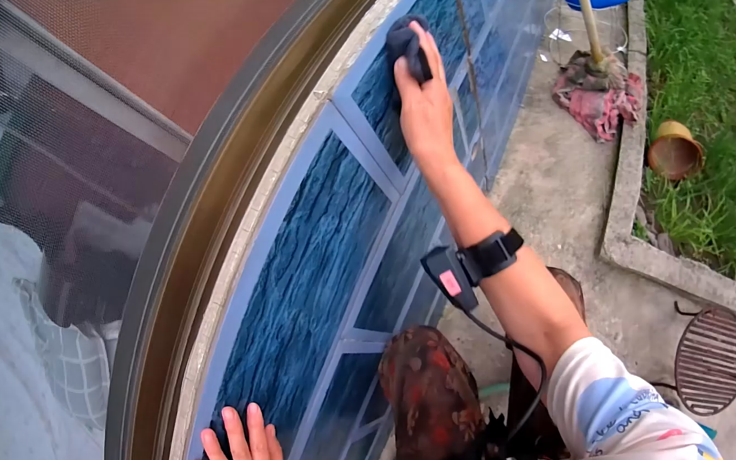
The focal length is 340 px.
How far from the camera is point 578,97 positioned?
84.6cm

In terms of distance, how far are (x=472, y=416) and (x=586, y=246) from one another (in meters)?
0.592

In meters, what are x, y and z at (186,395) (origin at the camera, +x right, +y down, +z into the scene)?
(-0.152, 0.127, 0.226)

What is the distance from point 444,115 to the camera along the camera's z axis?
0.999ft

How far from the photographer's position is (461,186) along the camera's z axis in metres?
0.309

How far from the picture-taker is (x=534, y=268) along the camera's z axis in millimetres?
297

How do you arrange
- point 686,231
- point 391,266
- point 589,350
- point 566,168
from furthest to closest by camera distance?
point 566,168 > point 686,231 > point 391,266 > point 589,350

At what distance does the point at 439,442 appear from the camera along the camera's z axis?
41.6 cm

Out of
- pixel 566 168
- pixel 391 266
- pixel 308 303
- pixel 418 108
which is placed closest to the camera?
pixel 418 108

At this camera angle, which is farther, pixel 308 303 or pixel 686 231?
pixel 686 231

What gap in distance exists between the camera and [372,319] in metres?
0.471

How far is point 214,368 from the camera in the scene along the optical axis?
0.775 ft

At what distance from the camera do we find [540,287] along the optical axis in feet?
0.953

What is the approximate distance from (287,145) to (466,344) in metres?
0.756

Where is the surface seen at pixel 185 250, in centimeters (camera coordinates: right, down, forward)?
(-13.9, 1.2, 23.3)

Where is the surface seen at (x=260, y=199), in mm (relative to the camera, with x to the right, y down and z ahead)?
(-84, -25, 257)

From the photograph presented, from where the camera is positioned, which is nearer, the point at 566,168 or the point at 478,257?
the point at 478,257

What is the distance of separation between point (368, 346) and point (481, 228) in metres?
0.276

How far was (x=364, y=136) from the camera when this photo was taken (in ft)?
1.077

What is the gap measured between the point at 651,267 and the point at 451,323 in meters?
0.563

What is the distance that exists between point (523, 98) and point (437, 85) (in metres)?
0.860

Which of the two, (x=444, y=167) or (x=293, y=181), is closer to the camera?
(x=293, y=181)

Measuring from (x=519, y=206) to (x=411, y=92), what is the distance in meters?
0.712
